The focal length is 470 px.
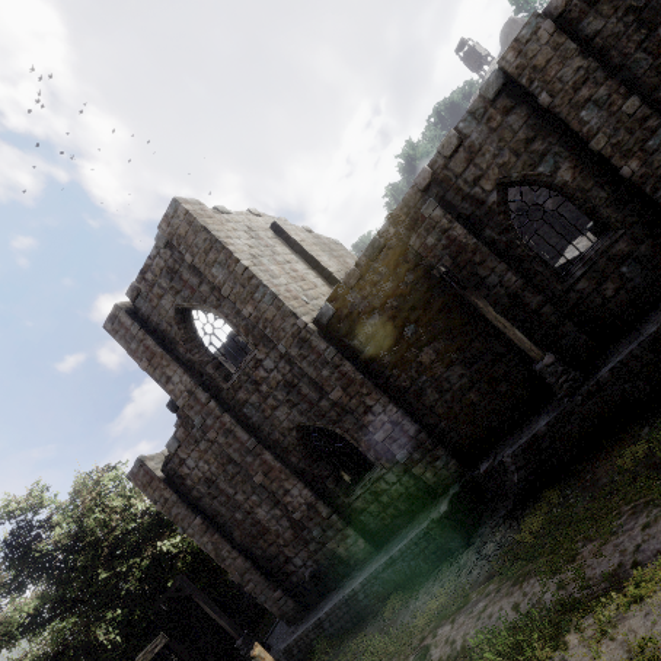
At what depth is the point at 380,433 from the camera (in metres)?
14.7

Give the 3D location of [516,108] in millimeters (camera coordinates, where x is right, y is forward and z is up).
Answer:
(4764, 12072, 5586)

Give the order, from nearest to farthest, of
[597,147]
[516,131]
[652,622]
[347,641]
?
[652,622], [597,147], [516,131], [347,641]

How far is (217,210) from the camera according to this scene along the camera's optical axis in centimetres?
1860

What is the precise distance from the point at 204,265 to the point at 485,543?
1224 centimetres

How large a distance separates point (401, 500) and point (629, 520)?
8631 mm

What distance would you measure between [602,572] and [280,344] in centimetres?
1112

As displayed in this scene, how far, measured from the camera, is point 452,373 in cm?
1390

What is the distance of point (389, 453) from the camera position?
15.1 metres

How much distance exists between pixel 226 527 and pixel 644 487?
1546cm

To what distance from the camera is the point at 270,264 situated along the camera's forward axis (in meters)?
17.8

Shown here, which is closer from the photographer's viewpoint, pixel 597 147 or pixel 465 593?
pixel 465 593

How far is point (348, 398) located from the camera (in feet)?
49.3

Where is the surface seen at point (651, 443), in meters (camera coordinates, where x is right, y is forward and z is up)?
(6.60, 8.74, -2.31)

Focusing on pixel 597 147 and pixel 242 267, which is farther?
pixel 242 267

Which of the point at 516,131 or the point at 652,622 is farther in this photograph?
the point at 516,131

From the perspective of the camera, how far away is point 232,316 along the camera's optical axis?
1657 centimetres

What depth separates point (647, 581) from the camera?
6171 mm

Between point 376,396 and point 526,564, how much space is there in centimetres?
675

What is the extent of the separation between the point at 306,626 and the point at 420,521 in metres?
5.87

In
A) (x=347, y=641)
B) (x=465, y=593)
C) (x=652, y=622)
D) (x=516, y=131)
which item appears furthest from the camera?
(x=347, y=641)

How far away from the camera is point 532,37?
11.4 meters

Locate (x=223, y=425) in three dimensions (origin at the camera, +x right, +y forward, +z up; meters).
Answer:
(-3.81, 17.09, -3.52)
